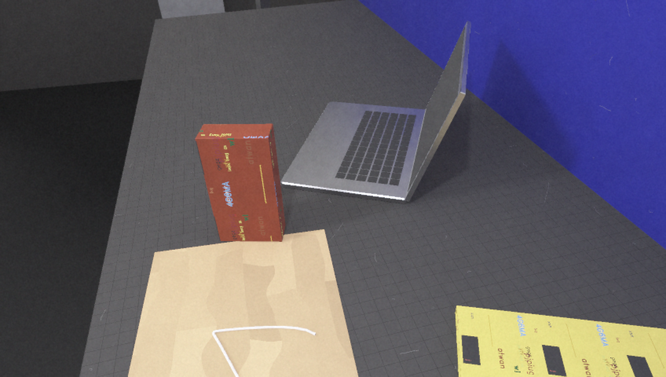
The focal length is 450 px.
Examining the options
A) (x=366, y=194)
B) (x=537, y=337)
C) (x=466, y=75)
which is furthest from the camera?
(x=366, y=194)

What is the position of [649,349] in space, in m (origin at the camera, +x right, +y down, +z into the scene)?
(0.351, 0.178, 0.501)

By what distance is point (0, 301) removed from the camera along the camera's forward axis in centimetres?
168.7

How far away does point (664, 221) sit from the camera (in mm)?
638

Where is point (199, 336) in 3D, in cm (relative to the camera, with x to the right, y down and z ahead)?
(-16.3, 18.0, 55.0)

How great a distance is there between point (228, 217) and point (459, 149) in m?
0.469

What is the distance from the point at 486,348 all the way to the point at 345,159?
1.416 ft

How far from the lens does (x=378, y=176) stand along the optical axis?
2.599 ft

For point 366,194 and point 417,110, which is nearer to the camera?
point 366,194

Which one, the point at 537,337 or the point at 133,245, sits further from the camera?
the point at 133,245

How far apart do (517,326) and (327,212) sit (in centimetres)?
32.7

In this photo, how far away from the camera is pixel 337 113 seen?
3.252 ft

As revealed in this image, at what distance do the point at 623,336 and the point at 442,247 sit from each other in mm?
240

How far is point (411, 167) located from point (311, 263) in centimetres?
27.9

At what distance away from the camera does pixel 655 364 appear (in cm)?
48.7

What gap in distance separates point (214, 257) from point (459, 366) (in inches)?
14.27

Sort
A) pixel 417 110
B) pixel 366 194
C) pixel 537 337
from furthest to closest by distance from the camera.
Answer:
pixel 417 110, pixel 366 194, pixel 537 337

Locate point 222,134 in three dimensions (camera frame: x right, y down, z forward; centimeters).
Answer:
(-14.3, -7.0, 58.5)

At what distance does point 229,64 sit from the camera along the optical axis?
128.3 cm

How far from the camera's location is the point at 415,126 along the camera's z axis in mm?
934

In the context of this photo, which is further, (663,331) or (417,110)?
(417,110)

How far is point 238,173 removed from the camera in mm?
610

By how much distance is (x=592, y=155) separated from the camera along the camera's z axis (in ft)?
2.450
